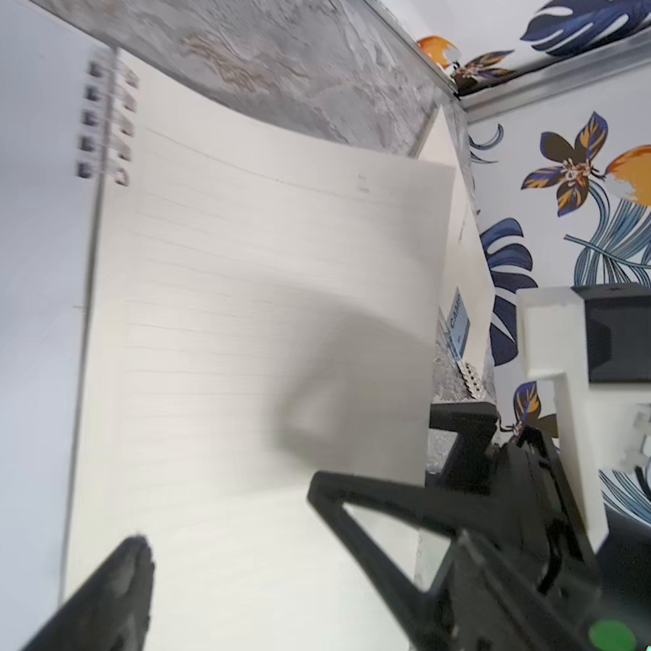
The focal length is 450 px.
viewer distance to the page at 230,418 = 21.4cm
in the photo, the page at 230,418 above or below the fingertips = above
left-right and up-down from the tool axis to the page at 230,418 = left 3.7cm and down 5.2cm
